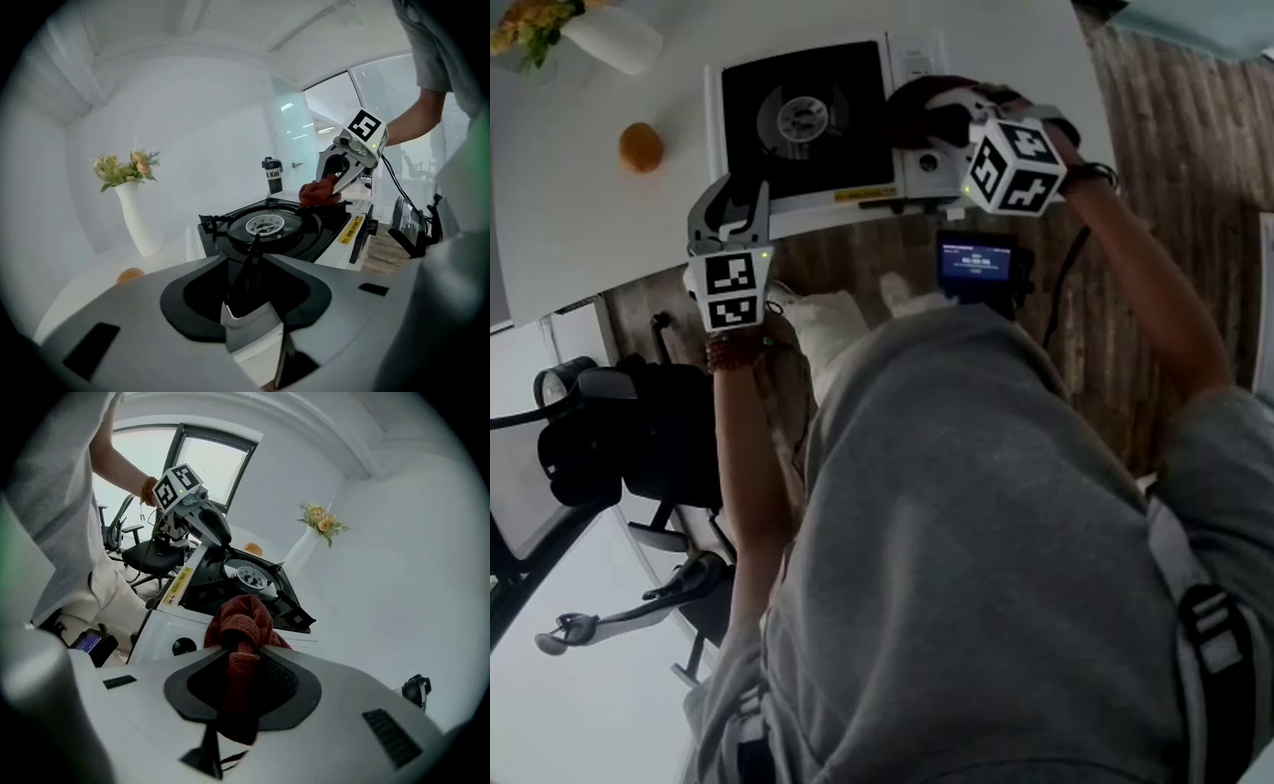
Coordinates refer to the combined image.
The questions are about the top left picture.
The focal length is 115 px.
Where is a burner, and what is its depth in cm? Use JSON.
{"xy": [266, 225], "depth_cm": 20.6}
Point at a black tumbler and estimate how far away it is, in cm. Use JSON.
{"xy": [272, 174], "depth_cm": 57.8}
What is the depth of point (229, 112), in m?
1.04
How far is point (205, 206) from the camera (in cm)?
101.5
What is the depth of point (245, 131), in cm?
115.2
